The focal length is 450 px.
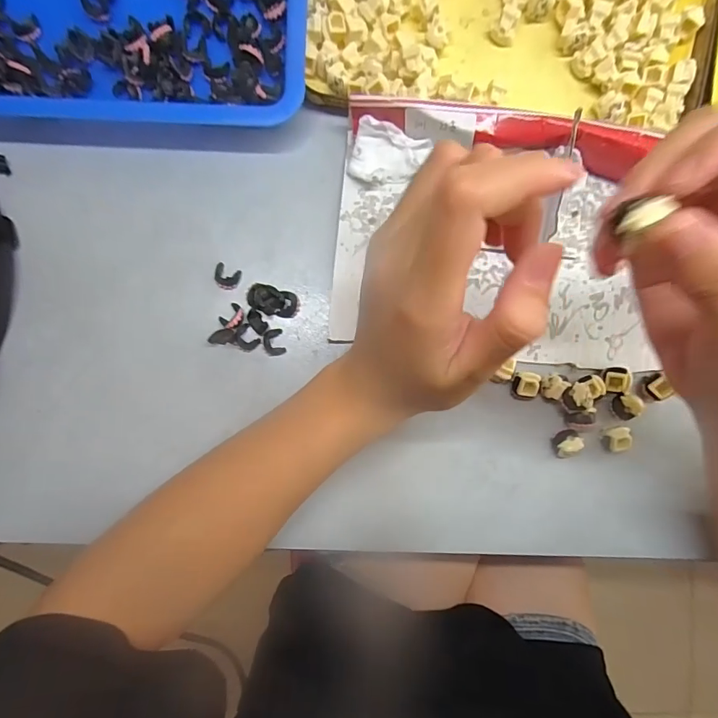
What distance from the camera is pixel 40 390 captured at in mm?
273

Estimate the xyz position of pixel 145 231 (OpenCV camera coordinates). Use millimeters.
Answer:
(-134, -77, 289)

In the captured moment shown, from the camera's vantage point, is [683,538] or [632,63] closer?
[683,538]

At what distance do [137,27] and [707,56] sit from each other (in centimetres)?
33.3

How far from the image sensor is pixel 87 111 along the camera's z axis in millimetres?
290

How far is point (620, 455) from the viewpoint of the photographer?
27.2cm

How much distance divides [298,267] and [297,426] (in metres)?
0.108

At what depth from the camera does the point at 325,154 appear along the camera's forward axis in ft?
0.953

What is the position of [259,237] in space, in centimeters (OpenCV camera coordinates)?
(-6.2, -7.2, 28.7)

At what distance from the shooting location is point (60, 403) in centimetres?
27.3

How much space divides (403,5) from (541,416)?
0.258 metres

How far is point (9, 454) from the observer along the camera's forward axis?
0.267 m

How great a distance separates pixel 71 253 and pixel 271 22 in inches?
7.26

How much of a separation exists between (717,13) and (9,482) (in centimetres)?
50.3

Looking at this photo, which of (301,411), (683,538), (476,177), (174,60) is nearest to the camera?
(476,177)

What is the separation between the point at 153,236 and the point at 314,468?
182 mm

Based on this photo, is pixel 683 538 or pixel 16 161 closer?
pixel 683 538

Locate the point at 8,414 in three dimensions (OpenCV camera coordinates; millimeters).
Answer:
(-218, 36, 269)

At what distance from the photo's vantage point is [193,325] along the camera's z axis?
27.8 centimetres

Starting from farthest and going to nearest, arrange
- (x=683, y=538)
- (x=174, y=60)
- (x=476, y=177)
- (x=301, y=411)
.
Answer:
(x=174, y=60), (x=683, y=538), (x=301, y=411), (x=476, y=177)

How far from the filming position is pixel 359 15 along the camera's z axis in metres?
0.291

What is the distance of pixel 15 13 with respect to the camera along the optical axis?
0.960 ft

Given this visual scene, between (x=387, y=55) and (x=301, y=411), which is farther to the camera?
(x=387, y=55)
